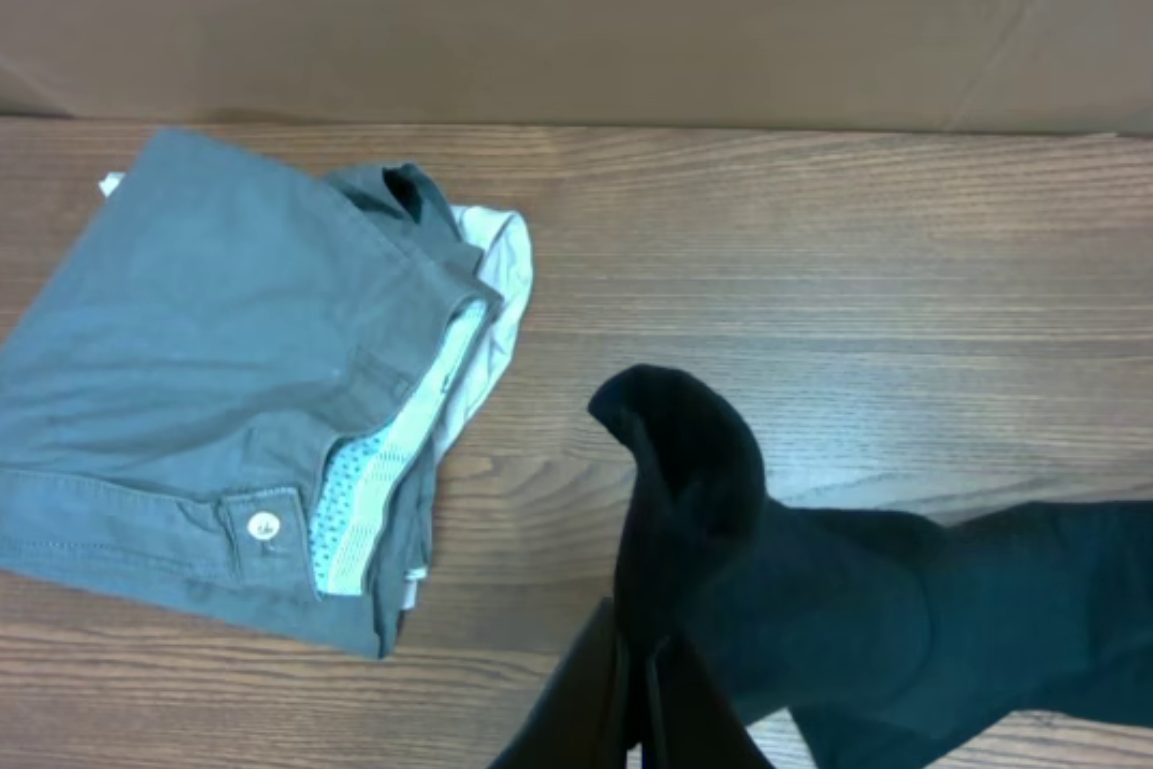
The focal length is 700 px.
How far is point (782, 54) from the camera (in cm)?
44.7
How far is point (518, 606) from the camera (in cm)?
44.6
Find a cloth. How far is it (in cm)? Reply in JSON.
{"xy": [224, 342], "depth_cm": 40.2}
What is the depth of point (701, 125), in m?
0.526
